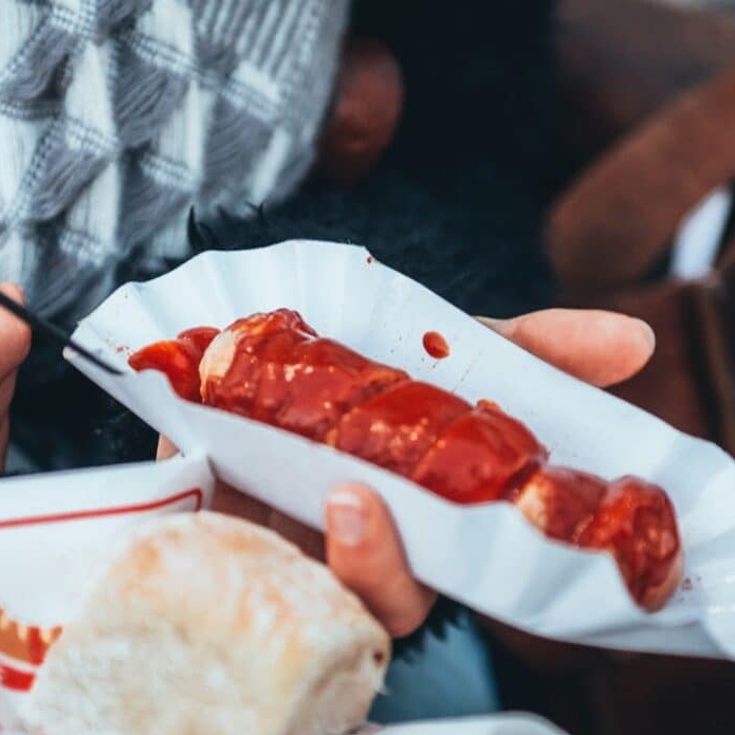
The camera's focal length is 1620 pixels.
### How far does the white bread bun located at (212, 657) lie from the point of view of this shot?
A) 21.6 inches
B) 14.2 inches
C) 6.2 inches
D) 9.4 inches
B

